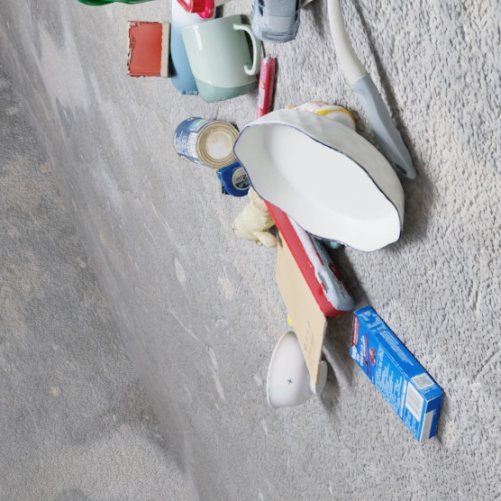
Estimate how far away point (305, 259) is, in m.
1.053
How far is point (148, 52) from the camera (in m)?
1.265
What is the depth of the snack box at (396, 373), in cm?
101.2
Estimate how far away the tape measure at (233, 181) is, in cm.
125.4
